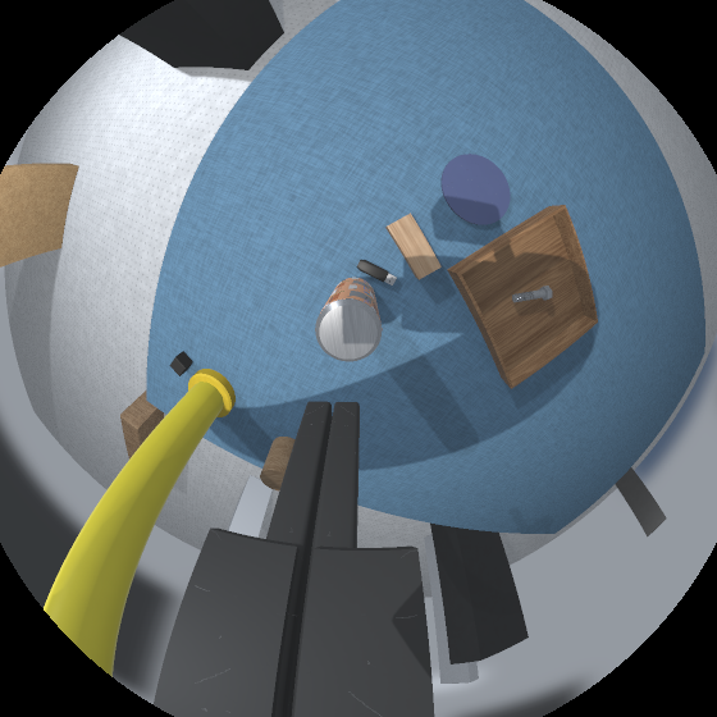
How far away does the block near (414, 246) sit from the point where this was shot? about 0.264 metres
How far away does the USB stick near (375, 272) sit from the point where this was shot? about 0.291 metres
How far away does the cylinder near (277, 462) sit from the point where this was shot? about 0.365 metres
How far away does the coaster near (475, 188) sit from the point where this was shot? about 0.240 metres
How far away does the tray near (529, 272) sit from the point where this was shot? about 0.283 metres
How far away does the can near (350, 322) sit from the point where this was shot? about 0.189 metres
